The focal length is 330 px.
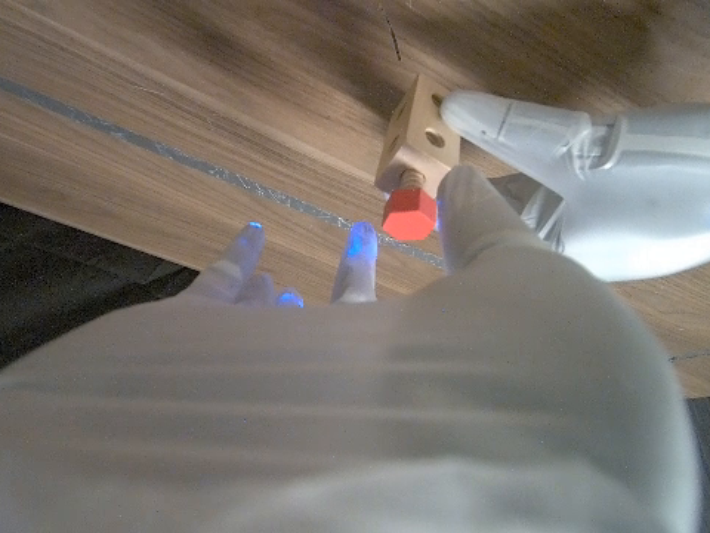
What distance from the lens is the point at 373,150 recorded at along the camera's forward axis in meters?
0.31

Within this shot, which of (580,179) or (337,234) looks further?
(337,234)

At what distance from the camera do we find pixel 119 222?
0.46m

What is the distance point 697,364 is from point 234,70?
79.7cm

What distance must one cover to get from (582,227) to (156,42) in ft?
1.04

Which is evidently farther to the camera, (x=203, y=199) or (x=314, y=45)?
(x=203, y=199)

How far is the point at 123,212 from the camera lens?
43.8 centimetres

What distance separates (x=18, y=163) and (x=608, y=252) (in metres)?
0.60

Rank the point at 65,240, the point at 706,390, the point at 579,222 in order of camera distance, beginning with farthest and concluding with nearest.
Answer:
the point at 706,390, the point at 65,240, the point at 579,222

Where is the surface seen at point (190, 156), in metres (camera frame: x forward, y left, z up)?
(0.341, 0.178, 0.109)

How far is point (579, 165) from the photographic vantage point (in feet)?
0.54

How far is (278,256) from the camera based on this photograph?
1.581ft

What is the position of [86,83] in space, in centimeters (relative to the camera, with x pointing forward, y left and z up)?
(28.3, 24.7, 15.5)

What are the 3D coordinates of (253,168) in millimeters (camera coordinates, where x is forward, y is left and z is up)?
(346, 110, 97)

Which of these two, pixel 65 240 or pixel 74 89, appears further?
pixel 65 240

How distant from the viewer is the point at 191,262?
0.53 m

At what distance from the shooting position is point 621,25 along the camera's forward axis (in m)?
0.22

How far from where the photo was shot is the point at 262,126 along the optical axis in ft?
1.00

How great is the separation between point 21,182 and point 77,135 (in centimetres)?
17.3

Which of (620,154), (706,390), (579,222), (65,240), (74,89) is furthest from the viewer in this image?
(706,390)

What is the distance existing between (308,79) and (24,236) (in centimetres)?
52.0

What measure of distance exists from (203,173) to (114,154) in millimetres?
102

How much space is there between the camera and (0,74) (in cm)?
28.3
